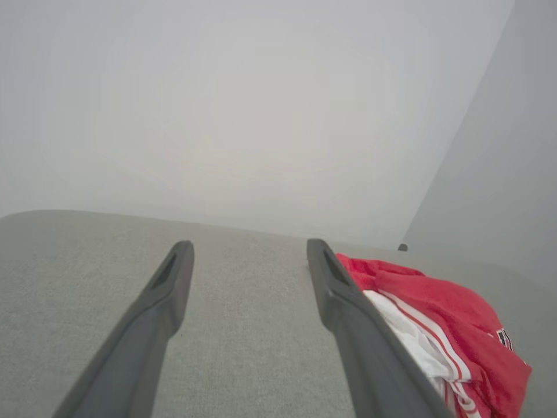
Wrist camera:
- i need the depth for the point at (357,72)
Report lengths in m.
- Approx. 0.586 m.
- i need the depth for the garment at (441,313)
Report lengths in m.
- Approx. 0.314 m.
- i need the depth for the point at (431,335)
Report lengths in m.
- Approx. 0.297 m.
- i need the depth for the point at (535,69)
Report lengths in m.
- Approx. 0.662 m.
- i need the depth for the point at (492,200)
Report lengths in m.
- Approx. 0.835 m.
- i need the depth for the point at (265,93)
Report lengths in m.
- Approx. 0.569 m.
